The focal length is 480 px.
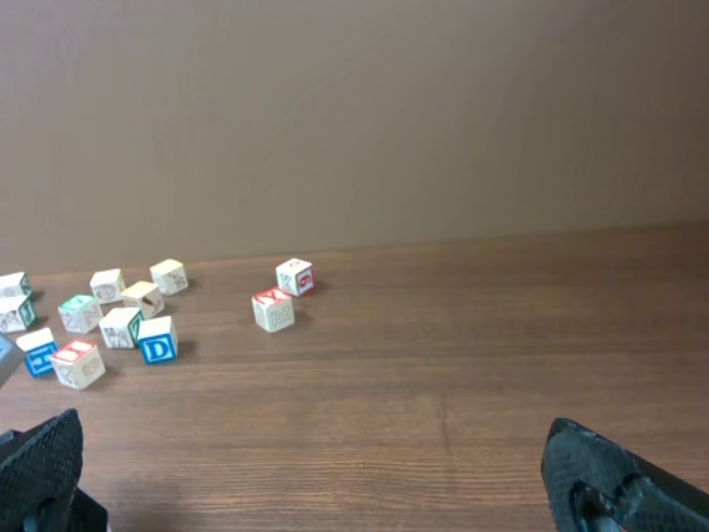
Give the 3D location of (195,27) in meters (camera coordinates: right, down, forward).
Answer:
(-0.175, -0.263, 0.511)

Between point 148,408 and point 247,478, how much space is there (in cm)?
11.8

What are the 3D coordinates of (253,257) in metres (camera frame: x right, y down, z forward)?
(-0.135, -0.011, 0.625)

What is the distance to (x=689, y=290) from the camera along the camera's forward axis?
48.5 cm

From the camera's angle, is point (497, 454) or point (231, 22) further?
point (231, 22)

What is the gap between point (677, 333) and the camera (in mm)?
425

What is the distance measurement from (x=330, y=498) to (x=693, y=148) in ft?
1.913

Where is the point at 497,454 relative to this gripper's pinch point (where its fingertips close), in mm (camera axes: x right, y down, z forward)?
(100, 88, 224)

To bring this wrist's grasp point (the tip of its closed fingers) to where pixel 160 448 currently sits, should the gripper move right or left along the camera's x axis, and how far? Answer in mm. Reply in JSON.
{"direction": "left", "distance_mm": 133}

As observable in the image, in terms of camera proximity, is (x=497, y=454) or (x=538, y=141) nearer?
(x=497, y=454)

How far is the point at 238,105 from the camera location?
1.808 feet

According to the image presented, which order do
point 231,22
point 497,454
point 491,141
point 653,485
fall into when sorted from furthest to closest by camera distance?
1. point 491,141
2. point 231,22
3. point 497,454
4. point 653,485

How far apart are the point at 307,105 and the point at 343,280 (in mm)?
207

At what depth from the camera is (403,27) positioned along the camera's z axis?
20.58 inches

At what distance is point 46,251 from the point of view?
0.623 meters

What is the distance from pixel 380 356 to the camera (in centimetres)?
42.0

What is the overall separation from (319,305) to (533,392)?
0.225m

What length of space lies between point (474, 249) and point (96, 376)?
442mm

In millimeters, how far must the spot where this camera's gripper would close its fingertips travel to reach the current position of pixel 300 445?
258

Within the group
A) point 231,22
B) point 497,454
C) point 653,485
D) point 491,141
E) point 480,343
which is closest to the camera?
point 653,485

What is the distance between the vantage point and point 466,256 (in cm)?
58.5

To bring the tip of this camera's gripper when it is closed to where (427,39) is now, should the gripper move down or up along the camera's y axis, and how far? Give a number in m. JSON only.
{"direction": "up", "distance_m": 0.282}

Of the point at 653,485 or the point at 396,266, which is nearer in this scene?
the point at 653,485

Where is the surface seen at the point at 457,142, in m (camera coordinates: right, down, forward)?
(0.120, -0.147, 0.581)

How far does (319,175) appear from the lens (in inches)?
23.28

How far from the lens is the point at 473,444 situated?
0.327m

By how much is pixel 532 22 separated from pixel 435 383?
402 mm
